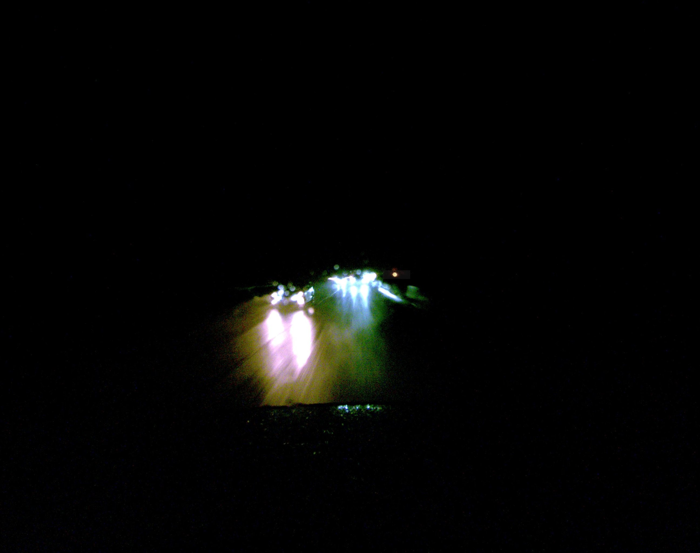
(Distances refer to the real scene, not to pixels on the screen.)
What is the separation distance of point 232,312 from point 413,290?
31.2ft

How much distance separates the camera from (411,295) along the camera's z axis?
13056mm

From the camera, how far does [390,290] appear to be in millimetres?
21041

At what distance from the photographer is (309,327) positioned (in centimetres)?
831

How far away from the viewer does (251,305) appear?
15.4 metres

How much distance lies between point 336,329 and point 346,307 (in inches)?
220

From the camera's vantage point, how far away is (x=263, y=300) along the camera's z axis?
62.4 feet

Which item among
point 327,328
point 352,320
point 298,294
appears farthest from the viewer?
point 298,294

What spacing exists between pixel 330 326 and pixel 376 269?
4.60 m

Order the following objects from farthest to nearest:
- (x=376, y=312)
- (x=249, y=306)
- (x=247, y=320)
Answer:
(x=249, y=306) → (x=376, y=312) → (x=247, y=320)

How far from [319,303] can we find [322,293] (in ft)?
31.5

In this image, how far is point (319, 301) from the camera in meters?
16.6

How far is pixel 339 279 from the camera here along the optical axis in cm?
5063

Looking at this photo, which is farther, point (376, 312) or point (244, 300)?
point (244, 300)

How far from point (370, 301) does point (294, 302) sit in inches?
208

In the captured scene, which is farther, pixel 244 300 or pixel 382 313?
pixel 244 300

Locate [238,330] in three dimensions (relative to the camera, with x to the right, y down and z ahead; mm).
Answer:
(-3798, 1705, 8276)

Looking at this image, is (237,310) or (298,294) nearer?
(298,294)

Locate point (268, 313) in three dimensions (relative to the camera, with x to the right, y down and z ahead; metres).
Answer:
(-3.97, 1.65, 11.82)

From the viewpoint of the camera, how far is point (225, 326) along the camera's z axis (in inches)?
353

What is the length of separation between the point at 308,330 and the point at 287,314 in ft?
14.3

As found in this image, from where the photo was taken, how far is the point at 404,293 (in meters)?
15.2

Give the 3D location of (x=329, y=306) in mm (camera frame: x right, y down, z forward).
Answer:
(-1203, 1520, 13540)
